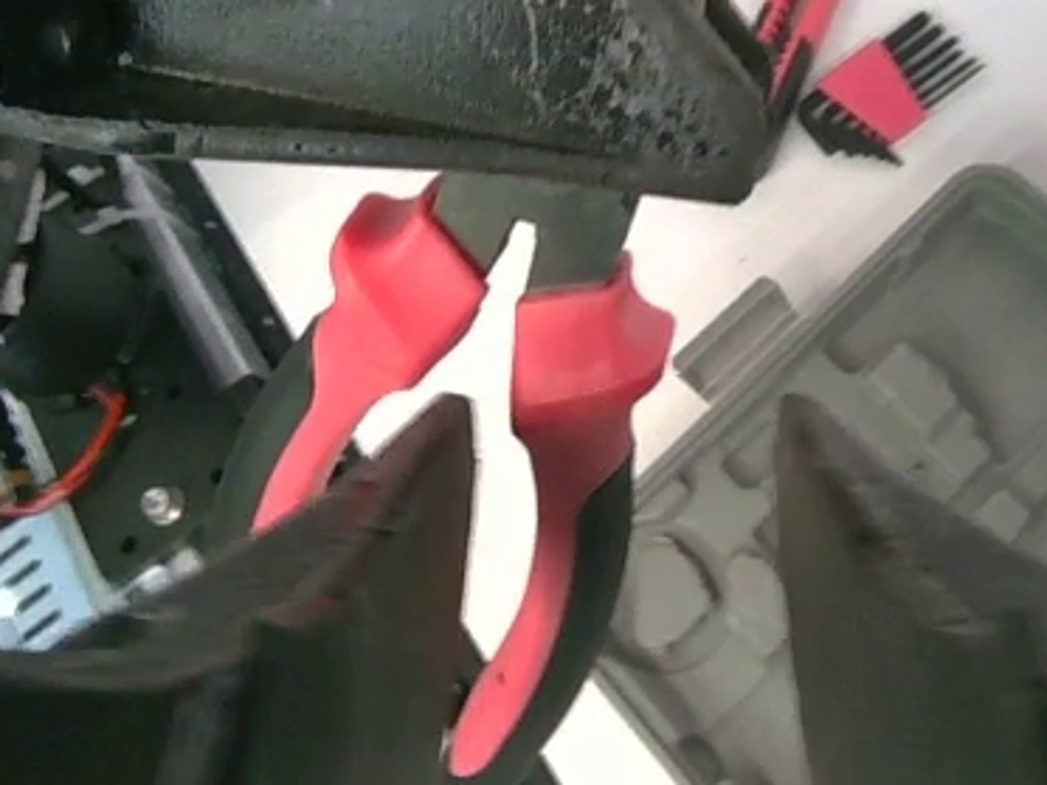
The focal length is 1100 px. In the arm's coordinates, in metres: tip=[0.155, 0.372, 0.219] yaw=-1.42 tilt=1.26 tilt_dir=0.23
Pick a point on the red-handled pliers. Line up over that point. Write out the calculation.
Red-handled pliers: pixel (412, 263)
Spot straight below the gripper: (622, 413)
Offset right in the picture ≈ -0.023 m
Offset up in the picture ≈ 0.017 m
Picture right, in the arm's axes = (cos(yaw), sin(yaw)) = (cos(-1.42), sin(-1.42)) = (0.150, -0.989)
Picture up, in the arm's axes = (-sin(yaw), cos(yaw)) = (0.989, 0.150)
Move = offset right × picture right + offset up × picture up = -0.023 × (0.150, -0.989) + 0.017 × (0.989, 0.150) = (0.013, 0.025) m
Target = tip + move = (0.155, 0.372) + (0.013, 0.025) = (0.168, 0.397) m
Length of the move = √(0.013² + 0.025²) = 0.028 m
Lined up before the move (within 0.02 m)? 0.028 ≥ 0.02, so no
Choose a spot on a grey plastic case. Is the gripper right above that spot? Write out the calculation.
Grey plastic case: pixel (1017, 372)
Spot straight below the gripper: (622, 413)
Offset right in the picture ≈ 0.073 m
Offset up in the picture ≈ 0.059 m
Picture right, in the arm's axes = (cos(yaw), sin(yaw)) = (cos(-1.42), sin(-1.42)) = (0.150, -0.989)
Picture up, in the arm's axes = (-sin(yaw), cos(yaw)) = (0.989, 0.150)
Move = offset right × picture right + offset up × picture up = 0.073 × (0.150, -0.989) + 0.059 × (0.989, 0.150) = (0.069, -0.063) m
Target = tip + move = (0.155, 0.372) + (0.069, -0.063) = (0.224, 0.309) m
Length of the move = √(0.069² + (-0.063)²) = 0.093 m
Lined up (within 0.02 m)? 0.093 ≥ 0.02, so no
